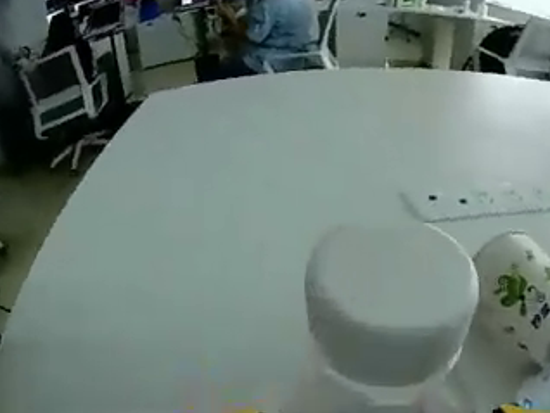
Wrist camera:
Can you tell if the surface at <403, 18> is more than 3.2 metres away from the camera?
yep
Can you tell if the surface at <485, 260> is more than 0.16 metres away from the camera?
yep
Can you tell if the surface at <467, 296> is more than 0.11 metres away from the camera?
nope
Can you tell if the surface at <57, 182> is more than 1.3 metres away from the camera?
yep
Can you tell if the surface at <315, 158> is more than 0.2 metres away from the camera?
yep
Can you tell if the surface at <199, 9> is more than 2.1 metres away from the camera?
yep
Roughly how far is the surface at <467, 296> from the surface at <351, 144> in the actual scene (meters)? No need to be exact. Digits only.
0.45
